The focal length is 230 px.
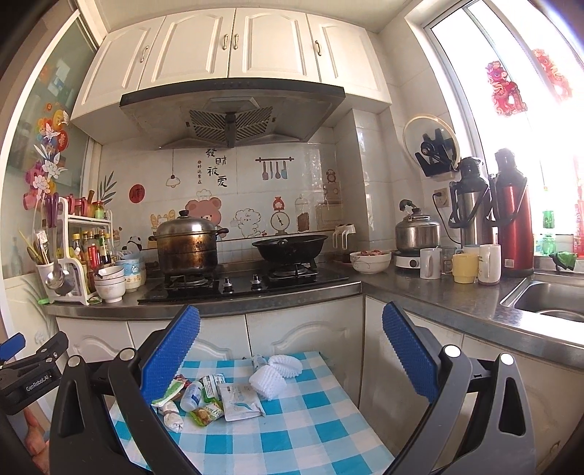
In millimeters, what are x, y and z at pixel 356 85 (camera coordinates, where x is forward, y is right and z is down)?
(878, 305, -767)

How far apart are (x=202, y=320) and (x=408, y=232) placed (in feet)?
2.617

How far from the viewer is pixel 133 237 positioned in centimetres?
100.1

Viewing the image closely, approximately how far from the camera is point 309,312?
2.319 feet

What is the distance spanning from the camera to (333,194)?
4.225ft

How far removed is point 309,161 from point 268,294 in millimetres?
872

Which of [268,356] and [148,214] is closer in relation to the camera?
[268,356]

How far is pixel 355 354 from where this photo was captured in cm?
76.2

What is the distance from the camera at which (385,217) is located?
42.51 inches

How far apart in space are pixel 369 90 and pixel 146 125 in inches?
42.48

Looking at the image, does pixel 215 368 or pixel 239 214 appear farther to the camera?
pixel 239 214

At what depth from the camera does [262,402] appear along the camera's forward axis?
434 millimetres

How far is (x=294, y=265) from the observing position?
957 mm

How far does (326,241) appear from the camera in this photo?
1.249 m

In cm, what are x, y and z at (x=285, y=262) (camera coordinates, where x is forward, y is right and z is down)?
(87.5, -3.3, 7.9)

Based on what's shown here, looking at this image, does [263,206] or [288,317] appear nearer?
[288,317]

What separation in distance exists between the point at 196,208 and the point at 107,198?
1.910ft
